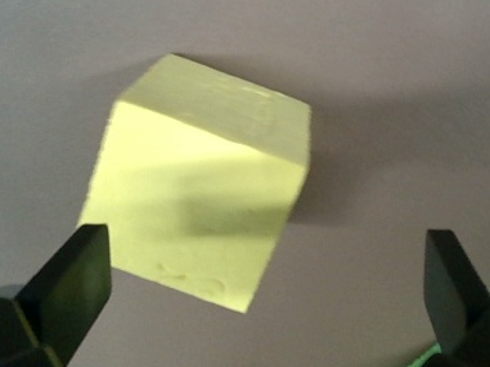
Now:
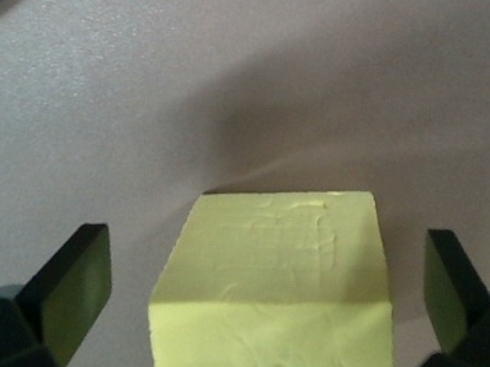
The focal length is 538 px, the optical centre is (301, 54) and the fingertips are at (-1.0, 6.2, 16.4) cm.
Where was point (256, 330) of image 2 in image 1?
[196, 152]
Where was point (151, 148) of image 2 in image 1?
out of view
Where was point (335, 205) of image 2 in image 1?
[279, 101]
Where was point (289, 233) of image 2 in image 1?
[238, 103]
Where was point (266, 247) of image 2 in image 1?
[218, 103]
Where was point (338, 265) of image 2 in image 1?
[272, 135]
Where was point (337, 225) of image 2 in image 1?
[276, 113]
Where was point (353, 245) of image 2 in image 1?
[286, 129]
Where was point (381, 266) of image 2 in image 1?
[304, 148]
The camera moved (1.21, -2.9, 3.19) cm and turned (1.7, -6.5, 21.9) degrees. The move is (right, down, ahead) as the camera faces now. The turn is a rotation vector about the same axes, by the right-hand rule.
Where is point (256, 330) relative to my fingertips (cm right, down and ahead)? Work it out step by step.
In image 1: (196, 152)
Lens distortion: small
With the camera's turn undone = (196, 152) rotated by (-1.7, 6.5, -21.9) degrees = (303, 188)
Disparity in y = 188 - 330 = -142 px
Pixels from centre = 188 - 54 = 134 px
Depth = (focal length × move down - pixels from centre × move ahead) / disparity = (538 × (-2.9) - 134 × 3.19) / (-142) = (-1560.2 - 427.46) / (-142) = -1987.66 / (-142) = 14.0 cm
Right of the camera = (x - centre x) × depth / focal length = (256 - 301) × 14.0 / 538 = -1.2 cm
Down from the camera = (y - centre y) × depth / focal length = (330 - 54) × 14.0 / 538 = 7.2 cm
From the fingertips = (right, down, depth) - fingertips = (-1.2, 7.2, 14.0) - (-1.0, 6.2, 16.4) = (-0.2, 1.0, -2.4) cm
Would closing now pinch that exact spot? maybe
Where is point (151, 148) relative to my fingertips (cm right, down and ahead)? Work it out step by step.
In image 1: out of view, so can't triangulate
Depth by eye ≈ 18.9 cm
Right of the camera = (x - centre x) × depth / focal length = (151 - 301) × 18.9 / 538 = -5.3 cm
Down from the camera = (y - centre y) × depth / focal length = (148 - 54) × 18.9 / 538 = 3.3 cm
From the fingertips = (right, down, depth) - fingertips = (-5.3, 3.3, 18.9) - (-1.0, 6.2, 16.4) = (-4.3, -2.9, 2.5) cm
Would closing now pinch that exact spot? no
